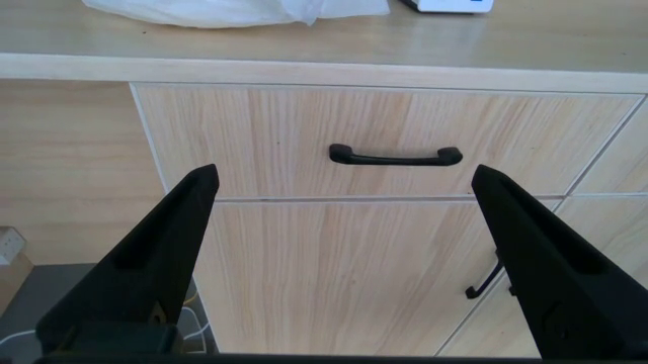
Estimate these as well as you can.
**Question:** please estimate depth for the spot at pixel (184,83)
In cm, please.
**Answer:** 25.2 centimeters

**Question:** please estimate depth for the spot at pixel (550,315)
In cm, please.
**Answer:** 8.5 centimeters

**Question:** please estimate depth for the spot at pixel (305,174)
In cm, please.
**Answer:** 32.5 centimeters

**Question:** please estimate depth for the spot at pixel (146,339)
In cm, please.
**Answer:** 6.2 centimeters

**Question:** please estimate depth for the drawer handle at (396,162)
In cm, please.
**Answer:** 30.5 centimeters

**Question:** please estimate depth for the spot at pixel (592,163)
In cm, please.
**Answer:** 34.8 centimeters

